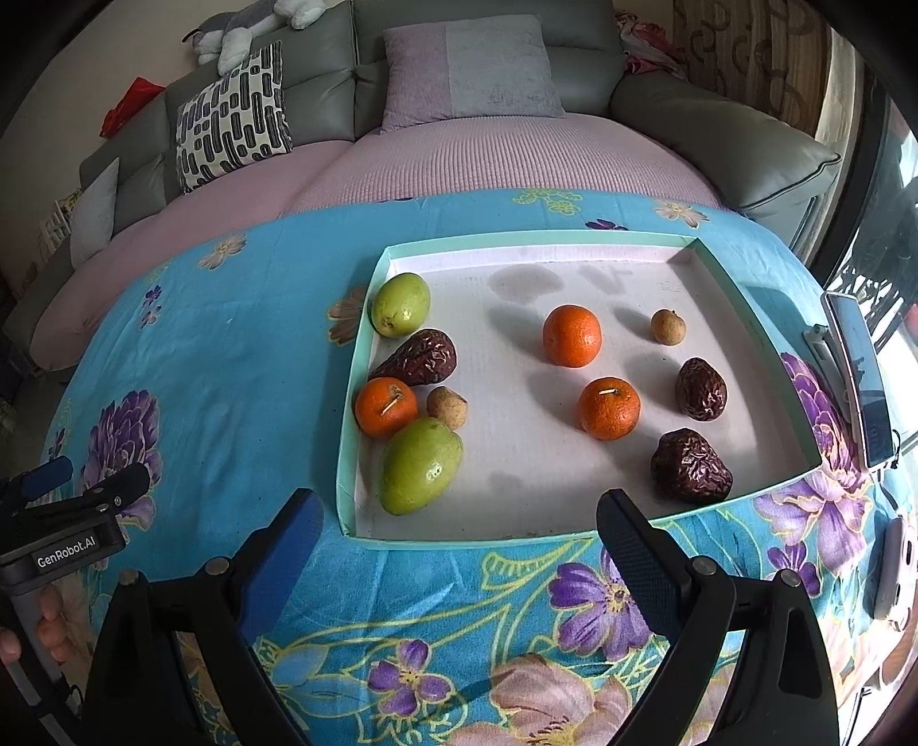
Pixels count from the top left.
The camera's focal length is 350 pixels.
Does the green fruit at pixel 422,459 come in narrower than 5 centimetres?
yes
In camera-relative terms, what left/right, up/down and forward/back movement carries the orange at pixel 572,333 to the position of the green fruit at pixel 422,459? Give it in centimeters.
8.3 to the left / 6.7 down / 3.2 back
